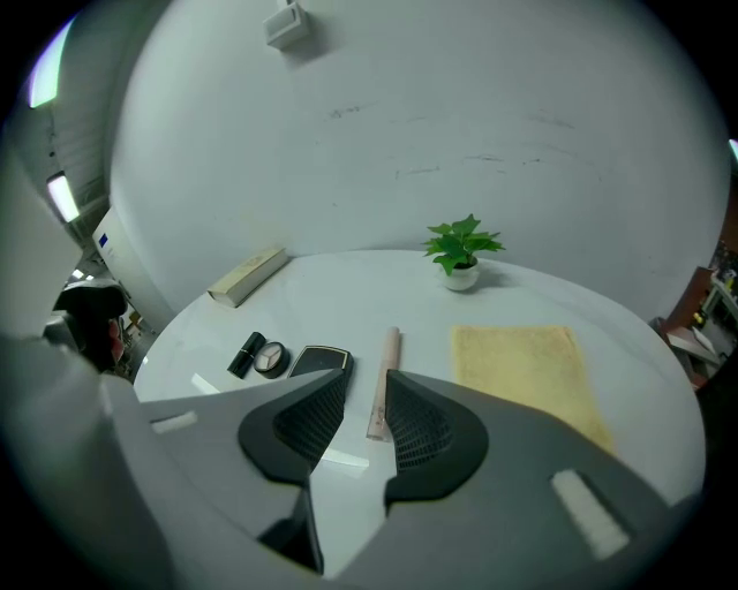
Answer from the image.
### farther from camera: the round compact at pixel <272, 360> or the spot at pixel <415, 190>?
I think the spot at pixel <415, 190>.

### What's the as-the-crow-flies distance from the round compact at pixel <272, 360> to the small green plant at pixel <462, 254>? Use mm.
Around 284 mm.

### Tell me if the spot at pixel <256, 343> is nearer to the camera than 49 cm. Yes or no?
Yes.

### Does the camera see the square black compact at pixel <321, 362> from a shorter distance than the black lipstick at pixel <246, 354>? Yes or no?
Yes.

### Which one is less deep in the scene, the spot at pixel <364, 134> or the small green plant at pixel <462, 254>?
The small green plant at pixel <462, 254> is nearer.

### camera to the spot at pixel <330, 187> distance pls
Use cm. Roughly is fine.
It's roughly 37 cm from the lens.

